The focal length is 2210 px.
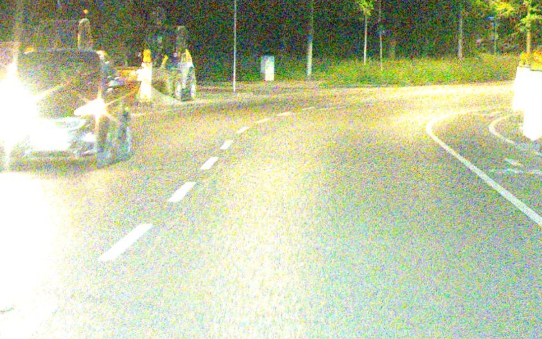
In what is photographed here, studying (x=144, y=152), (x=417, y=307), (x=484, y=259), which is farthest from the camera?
(x=144, y=152)

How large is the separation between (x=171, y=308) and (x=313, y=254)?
3320mm

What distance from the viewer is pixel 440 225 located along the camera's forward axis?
18.6 metres

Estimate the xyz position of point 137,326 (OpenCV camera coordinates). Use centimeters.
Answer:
(-73, 86, 1225)

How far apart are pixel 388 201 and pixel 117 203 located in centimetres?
256

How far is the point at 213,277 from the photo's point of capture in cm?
1455

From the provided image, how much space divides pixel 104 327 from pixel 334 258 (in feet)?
13.0

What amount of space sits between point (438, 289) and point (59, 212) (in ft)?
21.4

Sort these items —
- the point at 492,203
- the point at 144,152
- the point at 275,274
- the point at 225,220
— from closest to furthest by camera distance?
1. the point at 275,274
2. the point at 225,220
3. the point at 492,203
4. the point at 144,152

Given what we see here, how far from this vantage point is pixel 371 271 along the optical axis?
48.9 feet

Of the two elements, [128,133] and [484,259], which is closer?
[484,259]

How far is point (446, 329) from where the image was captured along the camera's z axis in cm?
1205

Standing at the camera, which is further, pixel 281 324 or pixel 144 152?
pixel 144 152

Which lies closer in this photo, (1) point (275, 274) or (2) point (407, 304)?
(2) point (407, 304)

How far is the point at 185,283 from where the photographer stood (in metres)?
14.2

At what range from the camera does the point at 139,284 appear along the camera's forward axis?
14155mm

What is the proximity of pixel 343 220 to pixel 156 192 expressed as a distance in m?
3.70

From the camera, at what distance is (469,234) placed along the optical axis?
1789 cm

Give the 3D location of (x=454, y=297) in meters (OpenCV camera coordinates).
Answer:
(1.12, 0.78, 13.54)

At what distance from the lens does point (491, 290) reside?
14.0 m

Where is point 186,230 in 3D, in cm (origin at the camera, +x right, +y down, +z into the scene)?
(-68, 49, 1786)

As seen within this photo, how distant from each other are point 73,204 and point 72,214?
985mm

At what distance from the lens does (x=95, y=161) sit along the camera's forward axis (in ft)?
89.4
